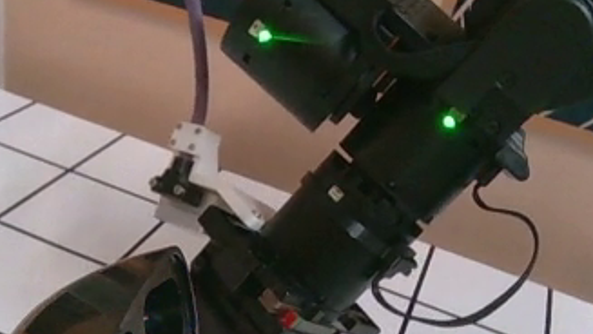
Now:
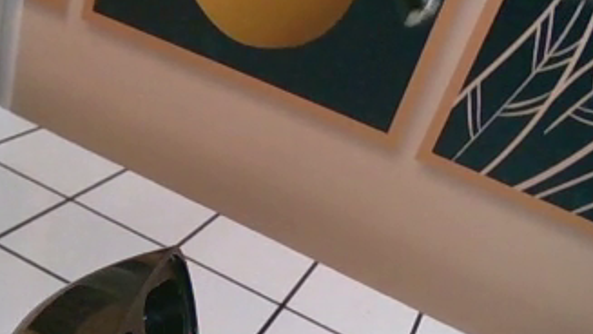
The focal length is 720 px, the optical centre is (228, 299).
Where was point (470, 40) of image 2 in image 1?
out of view
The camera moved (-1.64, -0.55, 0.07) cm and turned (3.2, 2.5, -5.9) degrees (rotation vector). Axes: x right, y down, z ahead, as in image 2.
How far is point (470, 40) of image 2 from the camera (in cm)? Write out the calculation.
Same point in image 1: out of view, so can't triangulate
Depth by eye: about 58.0 cm
